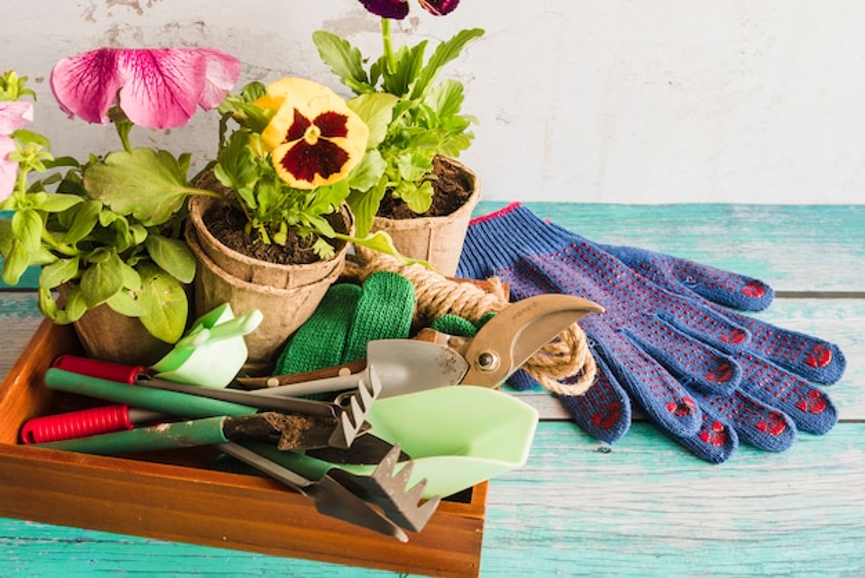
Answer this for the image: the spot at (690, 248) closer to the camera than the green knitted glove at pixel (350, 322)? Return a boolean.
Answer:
False
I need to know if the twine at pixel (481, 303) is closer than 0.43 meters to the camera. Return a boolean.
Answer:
False
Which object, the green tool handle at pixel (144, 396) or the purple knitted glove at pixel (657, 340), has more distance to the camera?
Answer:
The purple knitted glove
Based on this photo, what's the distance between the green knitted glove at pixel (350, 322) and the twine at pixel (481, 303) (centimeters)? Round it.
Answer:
7 centimeters
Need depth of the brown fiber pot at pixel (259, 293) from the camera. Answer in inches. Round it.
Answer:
31 inches
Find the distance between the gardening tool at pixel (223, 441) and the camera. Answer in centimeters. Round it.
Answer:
74 centimeters
